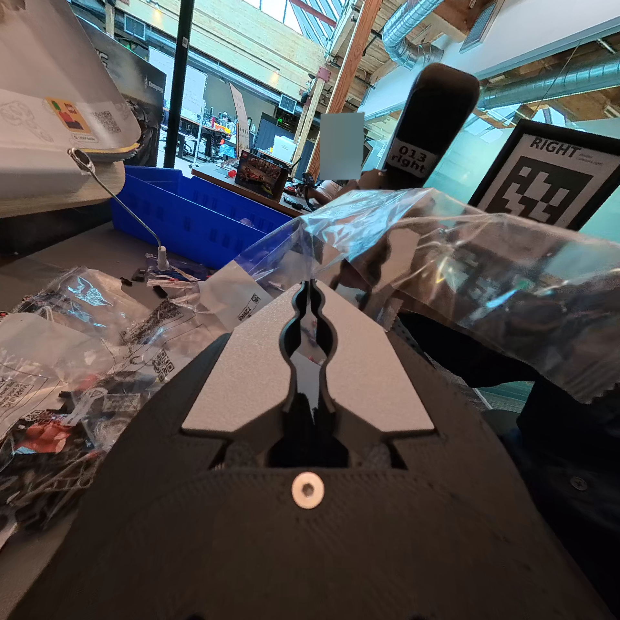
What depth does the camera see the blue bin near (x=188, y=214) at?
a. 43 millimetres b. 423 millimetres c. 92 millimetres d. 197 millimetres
b
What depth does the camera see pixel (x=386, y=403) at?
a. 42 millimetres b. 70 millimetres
b
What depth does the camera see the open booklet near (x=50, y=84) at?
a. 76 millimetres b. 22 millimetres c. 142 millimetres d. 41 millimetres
c
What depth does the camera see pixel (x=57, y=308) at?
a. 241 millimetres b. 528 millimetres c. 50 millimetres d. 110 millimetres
a
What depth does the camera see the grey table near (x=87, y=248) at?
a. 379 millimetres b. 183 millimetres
a
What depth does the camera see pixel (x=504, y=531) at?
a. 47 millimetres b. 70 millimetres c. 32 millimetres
a
